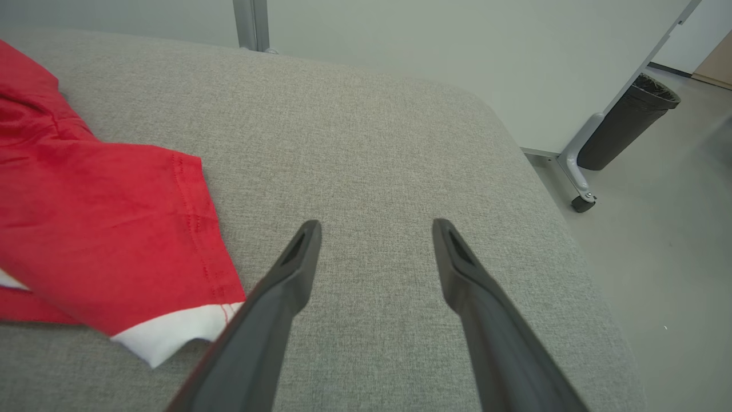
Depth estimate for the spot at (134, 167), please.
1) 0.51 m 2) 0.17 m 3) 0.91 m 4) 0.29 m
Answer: 2)
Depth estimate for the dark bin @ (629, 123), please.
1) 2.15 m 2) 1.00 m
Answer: 2)
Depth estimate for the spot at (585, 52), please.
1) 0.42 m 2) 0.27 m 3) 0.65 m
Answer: 3)
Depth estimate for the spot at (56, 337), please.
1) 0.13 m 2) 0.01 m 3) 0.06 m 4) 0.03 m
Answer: 1)
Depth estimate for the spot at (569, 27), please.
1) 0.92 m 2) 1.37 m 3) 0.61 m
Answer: 3)
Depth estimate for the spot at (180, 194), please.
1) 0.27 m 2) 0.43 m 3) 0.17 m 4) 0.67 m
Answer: 3)
